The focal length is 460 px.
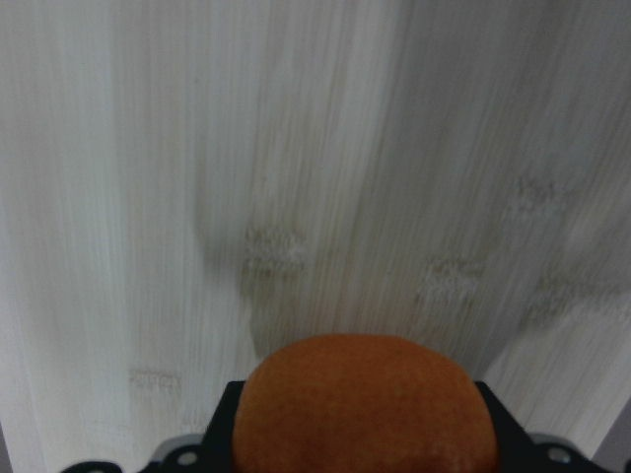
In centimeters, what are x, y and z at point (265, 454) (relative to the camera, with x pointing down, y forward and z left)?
(5.1, 10.7, 1.3)

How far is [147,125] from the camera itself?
126 millimetres

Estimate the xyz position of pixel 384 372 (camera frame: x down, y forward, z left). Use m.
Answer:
(0.037, 0.123, -0.017)

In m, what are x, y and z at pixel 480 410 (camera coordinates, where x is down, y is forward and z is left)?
(0.045, 0.118, -0.042)

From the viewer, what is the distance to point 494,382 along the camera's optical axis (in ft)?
0.552

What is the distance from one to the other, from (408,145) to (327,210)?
0.099 feet

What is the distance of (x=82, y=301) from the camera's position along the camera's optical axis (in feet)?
0.506

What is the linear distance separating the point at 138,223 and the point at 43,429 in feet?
0.356

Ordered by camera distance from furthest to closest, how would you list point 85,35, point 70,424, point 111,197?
point 70,424
point 111,197
point 85,35

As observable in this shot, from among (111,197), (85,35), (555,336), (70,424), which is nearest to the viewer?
(85,35)

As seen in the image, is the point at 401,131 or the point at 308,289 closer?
the point at 401,131

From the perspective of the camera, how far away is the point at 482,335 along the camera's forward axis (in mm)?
158

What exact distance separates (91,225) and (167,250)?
0.079 ft

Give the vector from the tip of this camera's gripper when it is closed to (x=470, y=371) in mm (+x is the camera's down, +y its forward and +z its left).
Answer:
(-9, 5, -43)

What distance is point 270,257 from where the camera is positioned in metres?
0.145

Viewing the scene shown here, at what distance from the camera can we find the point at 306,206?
0.449ft

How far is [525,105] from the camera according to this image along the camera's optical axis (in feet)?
0.402

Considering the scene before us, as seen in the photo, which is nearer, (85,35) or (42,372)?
(85,35)

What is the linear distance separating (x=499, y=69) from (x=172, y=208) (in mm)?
100

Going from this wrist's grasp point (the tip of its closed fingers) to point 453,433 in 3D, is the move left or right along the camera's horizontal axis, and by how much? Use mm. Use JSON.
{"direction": "right", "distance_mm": 21}

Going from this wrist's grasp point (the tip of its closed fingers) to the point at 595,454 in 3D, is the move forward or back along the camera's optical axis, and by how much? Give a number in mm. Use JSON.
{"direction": "forward", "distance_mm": 40}

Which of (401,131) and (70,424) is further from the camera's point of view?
(70,424)

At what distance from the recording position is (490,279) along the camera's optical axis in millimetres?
148

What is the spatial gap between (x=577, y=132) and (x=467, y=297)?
59 mm

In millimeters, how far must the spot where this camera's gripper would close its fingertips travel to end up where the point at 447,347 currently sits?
38

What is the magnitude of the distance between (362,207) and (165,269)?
6.7cm

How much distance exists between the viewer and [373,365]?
0.126 m
